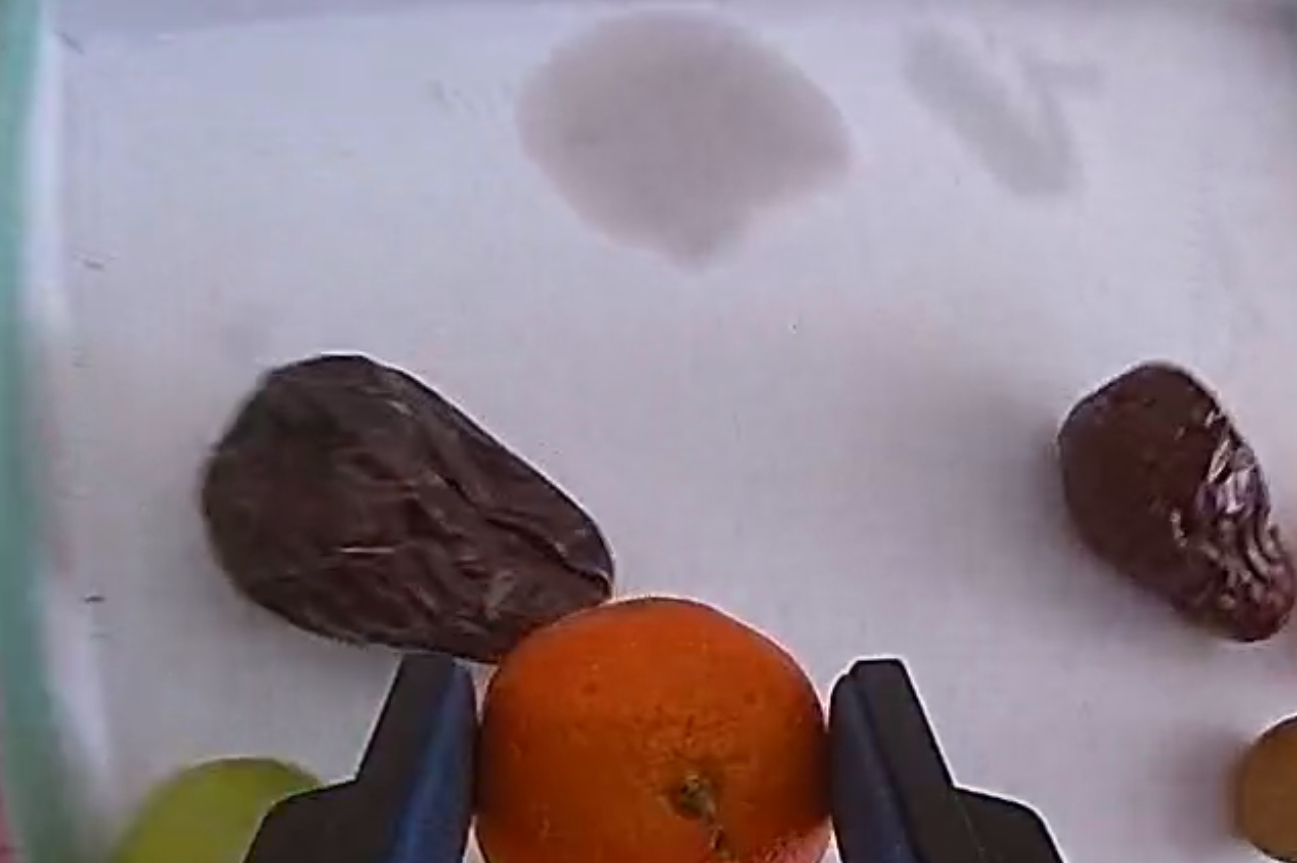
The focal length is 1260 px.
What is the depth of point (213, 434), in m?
0.174
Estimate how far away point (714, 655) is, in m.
0.117
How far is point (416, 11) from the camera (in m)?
0.207
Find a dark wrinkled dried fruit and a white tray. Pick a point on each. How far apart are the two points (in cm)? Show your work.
Dark wrinkled dried fruit: at (361, 510), depth ≈ 14.5 cm
White tray: at (258, 150), depth ≈ 19.3 cm
Offset across the image ≈ 5.8 cm
Depth offset = 19.3 - 14.5 = 4.8 cm
Distance = sqrt(offset across the image^2 + depth offset^2) = sqrt(5.8^2 + 4.8^2) = 7.5 cm
